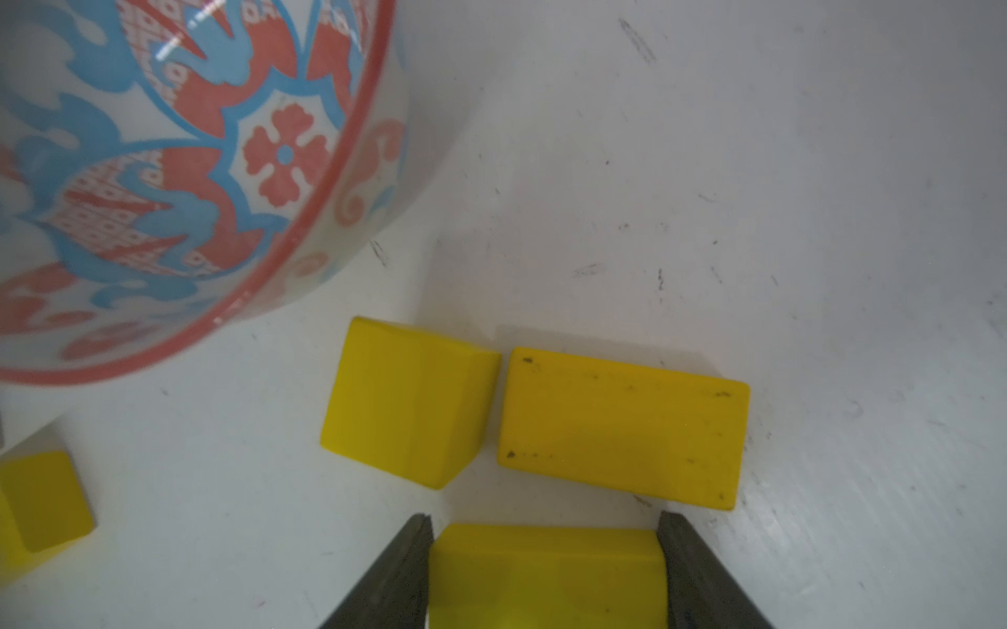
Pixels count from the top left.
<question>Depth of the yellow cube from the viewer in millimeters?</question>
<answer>Depth: 76 millimetres.</answer>
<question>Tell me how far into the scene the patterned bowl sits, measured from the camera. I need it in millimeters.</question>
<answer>104 millimetres, roughly.</answer>
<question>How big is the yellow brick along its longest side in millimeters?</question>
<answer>Estimated 57 millimetres.</answer>
